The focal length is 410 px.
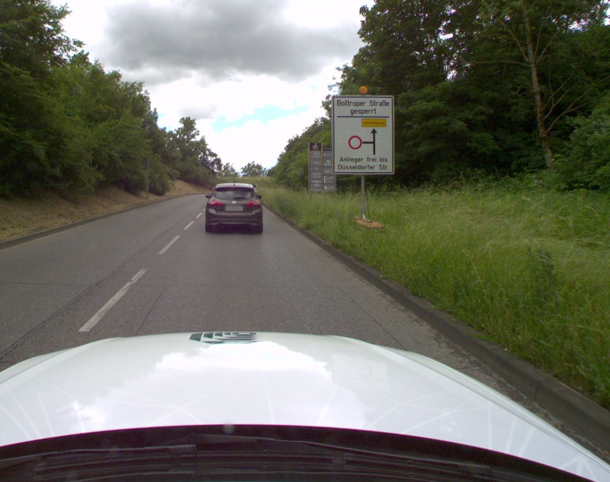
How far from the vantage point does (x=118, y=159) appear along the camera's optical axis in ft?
65.0

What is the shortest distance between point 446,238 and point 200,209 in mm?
18868

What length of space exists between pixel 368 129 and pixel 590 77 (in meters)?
16.8

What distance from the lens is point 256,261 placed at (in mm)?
7956

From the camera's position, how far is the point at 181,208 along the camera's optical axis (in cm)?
2286

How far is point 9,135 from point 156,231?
633 cm

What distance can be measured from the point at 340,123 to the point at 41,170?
11.7 m

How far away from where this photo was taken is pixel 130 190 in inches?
1123

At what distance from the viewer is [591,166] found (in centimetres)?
1255

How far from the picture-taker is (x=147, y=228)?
42.0 feet

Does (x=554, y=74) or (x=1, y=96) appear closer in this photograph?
(x=1, y=96)

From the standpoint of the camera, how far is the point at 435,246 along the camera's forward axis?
538cm

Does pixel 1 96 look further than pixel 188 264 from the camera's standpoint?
Yes

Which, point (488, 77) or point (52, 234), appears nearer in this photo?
point (52, 234)

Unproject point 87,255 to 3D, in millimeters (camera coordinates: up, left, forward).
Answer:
(-360, 4490, 7836)

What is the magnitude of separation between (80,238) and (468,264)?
9169 millimetres

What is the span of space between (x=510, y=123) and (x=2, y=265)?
77.8 ft

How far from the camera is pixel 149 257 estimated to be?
25.9 feet

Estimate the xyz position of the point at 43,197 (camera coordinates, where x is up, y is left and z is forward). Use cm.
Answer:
(168, 1109, 1533)

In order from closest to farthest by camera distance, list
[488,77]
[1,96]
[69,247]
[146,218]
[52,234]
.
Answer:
[69,247] → [52,234] → [1,96] → [146,218] → [488,77]

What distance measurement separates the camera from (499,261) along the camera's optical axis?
5228 millimetres

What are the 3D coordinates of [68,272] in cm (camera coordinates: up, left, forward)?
(-57, 404, 643)

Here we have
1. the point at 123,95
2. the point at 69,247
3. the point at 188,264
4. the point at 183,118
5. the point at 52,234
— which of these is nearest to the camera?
the point at 188,264
